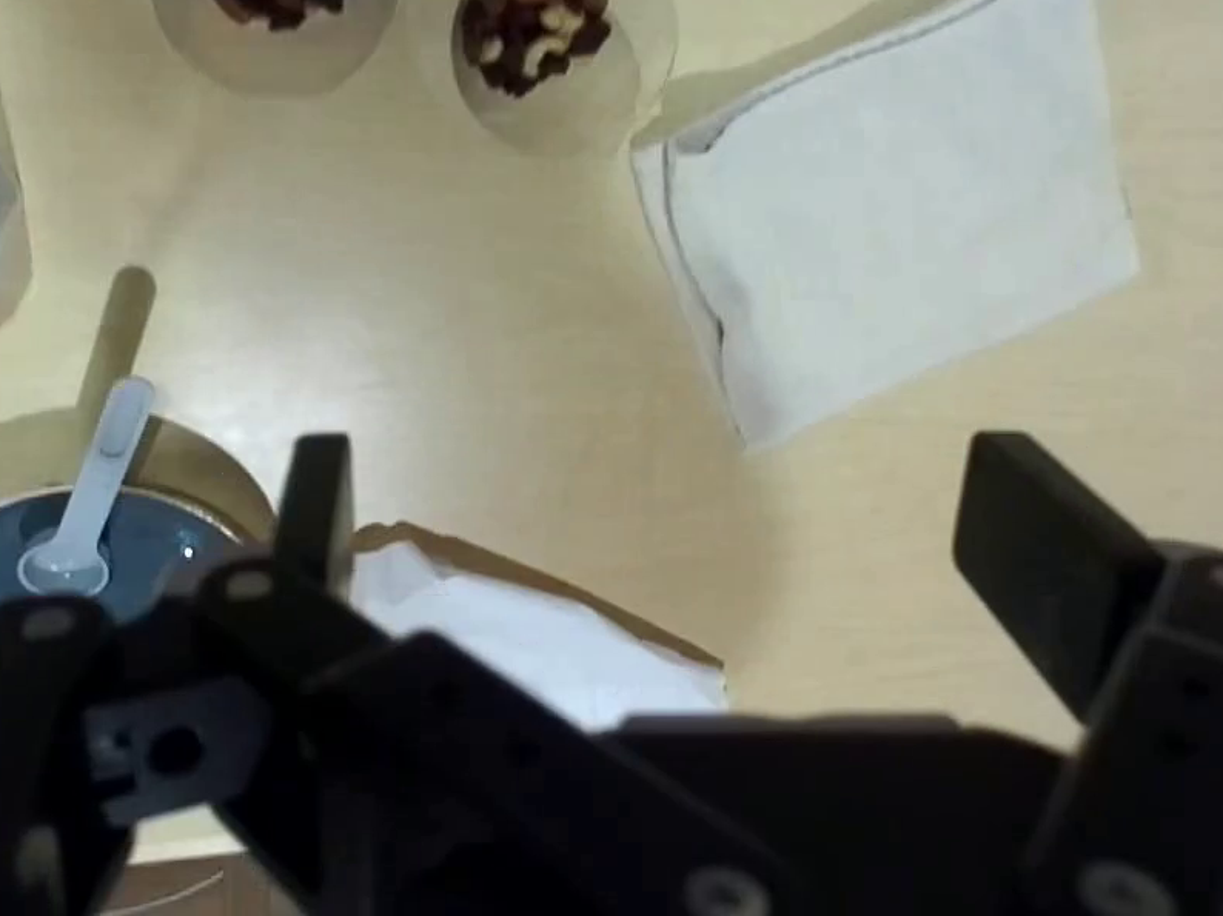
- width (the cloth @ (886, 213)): 8.7 inches
